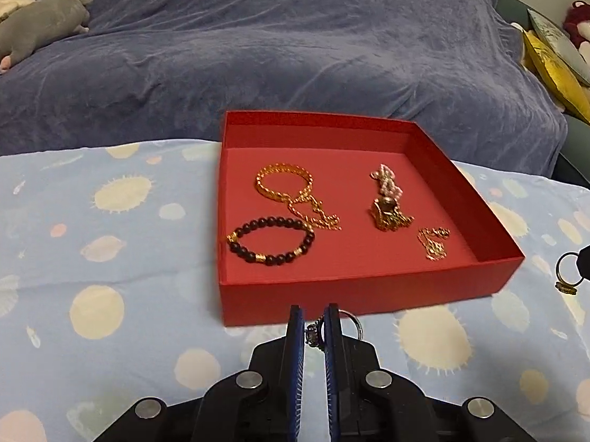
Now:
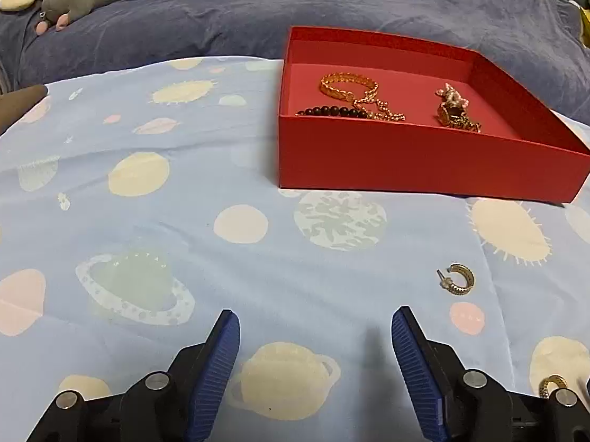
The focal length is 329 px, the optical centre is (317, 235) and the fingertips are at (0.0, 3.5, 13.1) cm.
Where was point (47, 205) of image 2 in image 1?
[18, 340]
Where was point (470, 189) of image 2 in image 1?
[398, 306]
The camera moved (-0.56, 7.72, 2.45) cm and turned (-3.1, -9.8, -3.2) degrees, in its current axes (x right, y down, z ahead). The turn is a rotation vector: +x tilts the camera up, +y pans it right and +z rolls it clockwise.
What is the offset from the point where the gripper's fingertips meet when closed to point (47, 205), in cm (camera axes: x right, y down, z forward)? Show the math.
Same point in image 1: (18, 340)
Lens distortion: too large to triangulate
Depth by eye ~ 17.1 cm
Right of the camera ~ -18.8 cm
Down from the camera ~ -2.1 cm
Offset = (right, down, depth) - fingertips = (-18.8, -2.1, 17.1) - (0.0, 3.5, 13.1) = (-18.8, -5.6, 4.0) cm
Between the fingers? no
